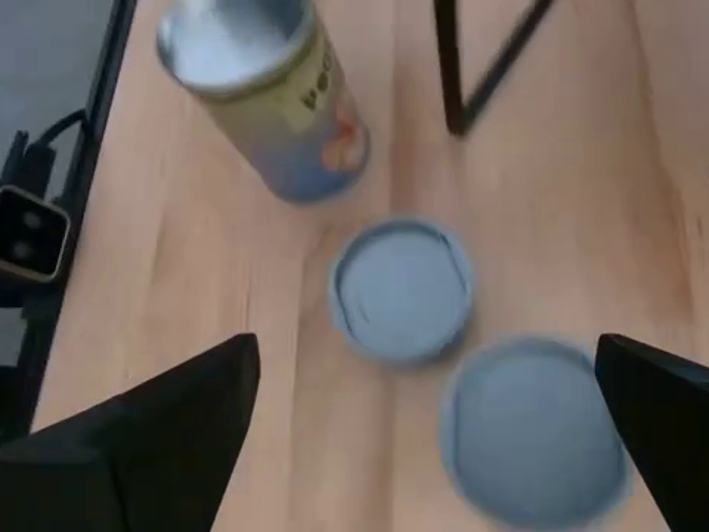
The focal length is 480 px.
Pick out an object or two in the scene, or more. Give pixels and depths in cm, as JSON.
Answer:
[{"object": "short cans", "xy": [401, 288], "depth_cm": 21.1}]

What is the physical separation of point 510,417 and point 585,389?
0.03m

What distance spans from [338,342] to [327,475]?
0.198 ft

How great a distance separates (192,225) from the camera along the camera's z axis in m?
0.28

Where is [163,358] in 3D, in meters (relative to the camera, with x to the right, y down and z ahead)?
(-0.100, 0.048, 0.258)

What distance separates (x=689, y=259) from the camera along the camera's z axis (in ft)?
0.68

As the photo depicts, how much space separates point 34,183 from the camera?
0.964ft

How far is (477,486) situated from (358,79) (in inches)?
9.13

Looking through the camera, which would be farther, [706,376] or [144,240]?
[144,240]

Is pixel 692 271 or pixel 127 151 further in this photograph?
pixel 127 151

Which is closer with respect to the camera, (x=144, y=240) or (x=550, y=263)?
(x=550, y=263)

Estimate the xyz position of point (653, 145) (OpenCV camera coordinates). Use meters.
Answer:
(0.150, -0.061, 0.229)

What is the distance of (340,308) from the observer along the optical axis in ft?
0.69

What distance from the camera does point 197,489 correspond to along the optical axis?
0.266 feet

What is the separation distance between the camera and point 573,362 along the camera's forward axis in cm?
15.9

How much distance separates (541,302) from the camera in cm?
21.8

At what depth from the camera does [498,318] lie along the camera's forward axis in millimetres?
221

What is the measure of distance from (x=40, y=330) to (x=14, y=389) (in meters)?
0.03
